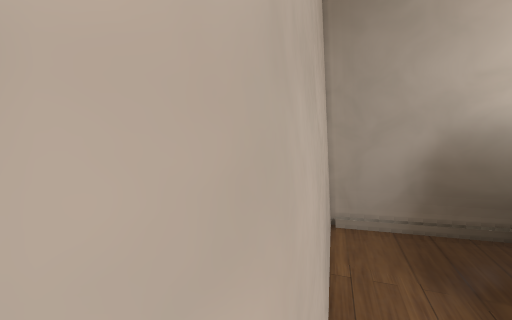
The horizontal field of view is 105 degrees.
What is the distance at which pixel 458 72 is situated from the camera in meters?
1.589

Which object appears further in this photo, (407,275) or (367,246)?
(367,246)

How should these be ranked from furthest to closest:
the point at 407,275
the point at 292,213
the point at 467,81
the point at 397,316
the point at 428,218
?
the point at 428,218 > the point at 467,81 > the point at 407,275 > the point at 397,316 > the point at 292,213

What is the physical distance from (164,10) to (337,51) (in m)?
2.164

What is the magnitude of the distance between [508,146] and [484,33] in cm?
89.2

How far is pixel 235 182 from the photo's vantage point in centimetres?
13.6

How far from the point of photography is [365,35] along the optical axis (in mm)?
1756

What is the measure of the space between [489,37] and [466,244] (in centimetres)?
164.0

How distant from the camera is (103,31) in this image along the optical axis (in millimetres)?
60

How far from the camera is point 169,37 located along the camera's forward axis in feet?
0.277

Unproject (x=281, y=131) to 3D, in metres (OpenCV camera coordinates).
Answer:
(0.033, -0.037, 0.260)

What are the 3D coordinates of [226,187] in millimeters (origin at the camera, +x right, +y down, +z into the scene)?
(-19, 17, 125)

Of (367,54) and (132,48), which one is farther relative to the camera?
(367,54)

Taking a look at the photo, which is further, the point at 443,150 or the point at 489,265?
the point at 443,150

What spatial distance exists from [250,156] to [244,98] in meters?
0.046

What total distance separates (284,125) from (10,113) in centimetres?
25.5

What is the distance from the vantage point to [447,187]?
176.2 cm

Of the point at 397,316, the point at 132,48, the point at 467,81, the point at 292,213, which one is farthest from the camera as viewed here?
the point at 467,81

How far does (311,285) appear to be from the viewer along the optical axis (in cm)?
49.8

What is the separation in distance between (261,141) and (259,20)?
0.387 ft

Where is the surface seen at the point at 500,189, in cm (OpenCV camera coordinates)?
(201.5, 24.3, 163.8)

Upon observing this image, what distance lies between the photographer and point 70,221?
0.168 feet

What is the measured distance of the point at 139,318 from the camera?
68mm
